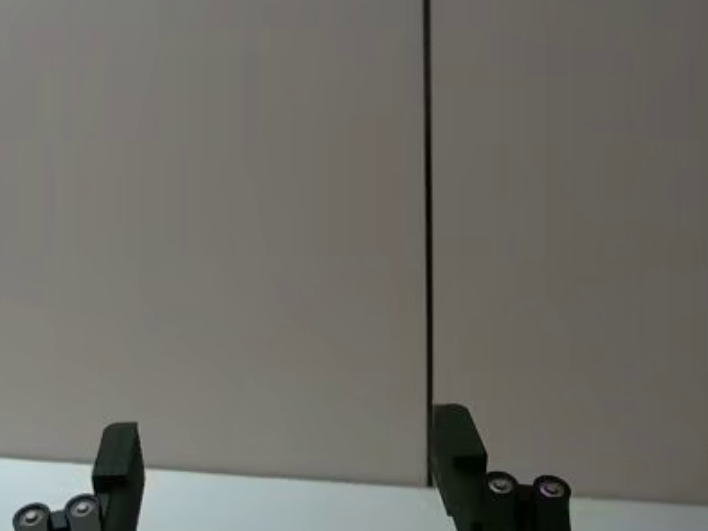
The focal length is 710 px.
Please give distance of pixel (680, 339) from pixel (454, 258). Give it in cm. 14.3 centimetres.
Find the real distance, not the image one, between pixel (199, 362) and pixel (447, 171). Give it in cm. 22.2 centimetres.
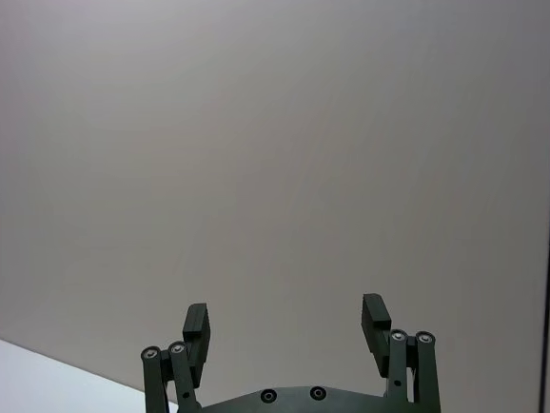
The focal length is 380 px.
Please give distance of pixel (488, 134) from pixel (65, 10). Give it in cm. 61.6 centimetres.
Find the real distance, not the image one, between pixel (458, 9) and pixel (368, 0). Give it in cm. 8.6 centimetres.
